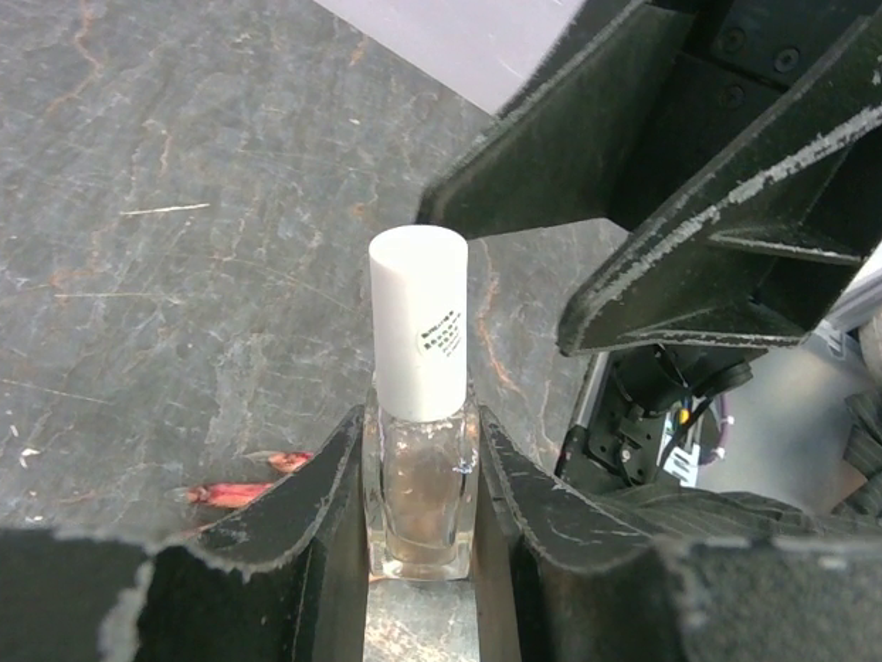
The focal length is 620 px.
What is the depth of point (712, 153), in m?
0.17
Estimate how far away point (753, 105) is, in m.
0.15
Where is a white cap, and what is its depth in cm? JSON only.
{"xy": [419, 251], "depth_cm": 9.3}
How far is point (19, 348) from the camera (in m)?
0.41
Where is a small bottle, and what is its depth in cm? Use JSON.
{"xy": [423, 414], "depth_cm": 10.5}
